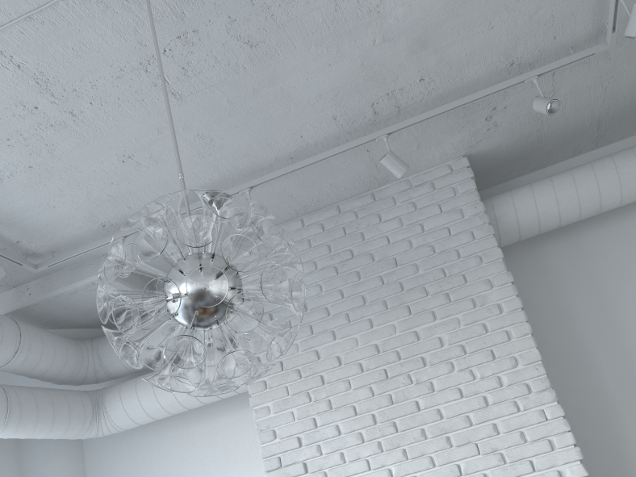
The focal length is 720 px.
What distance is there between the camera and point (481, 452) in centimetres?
373

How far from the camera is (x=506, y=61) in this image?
357 cm

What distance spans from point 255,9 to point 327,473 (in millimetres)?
2490

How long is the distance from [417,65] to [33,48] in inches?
67.3

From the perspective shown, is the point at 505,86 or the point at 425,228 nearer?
the point at 505,86

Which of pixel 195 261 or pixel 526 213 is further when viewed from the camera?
pixel 526 213

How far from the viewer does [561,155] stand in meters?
4.66

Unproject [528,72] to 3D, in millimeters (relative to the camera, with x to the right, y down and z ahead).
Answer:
(1048, -829, 3604)

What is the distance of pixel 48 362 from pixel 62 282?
0.52 m

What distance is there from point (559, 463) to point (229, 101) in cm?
241

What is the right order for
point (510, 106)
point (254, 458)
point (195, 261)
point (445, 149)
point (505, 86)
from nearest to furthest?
point (195, 261), point (505, 86), point (510, 106), point (445, 149), point (254, 458)

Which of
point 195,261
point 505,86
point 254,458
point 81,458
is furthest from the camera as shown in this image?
point 81,458

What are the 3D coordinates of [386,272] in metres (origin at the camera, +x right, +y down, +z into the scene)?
(0.40, 0.20, 4.24)

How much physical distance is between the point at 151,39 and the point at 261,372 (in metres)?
1.59

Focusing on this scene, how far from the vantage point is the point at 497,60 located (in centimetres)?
353

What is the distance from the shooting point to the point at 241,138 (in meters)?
3.59

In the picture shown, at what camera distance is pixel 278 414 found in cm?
415

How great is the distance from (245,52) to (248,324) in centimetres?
166

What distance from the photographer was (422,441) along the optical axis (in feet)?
12.6

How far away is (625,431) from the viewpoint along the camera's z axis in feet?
13.4

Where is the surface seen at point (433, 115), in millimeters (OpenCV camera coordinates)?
(589, -628, 3688)

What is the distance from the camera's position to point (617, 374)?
4.21 meters
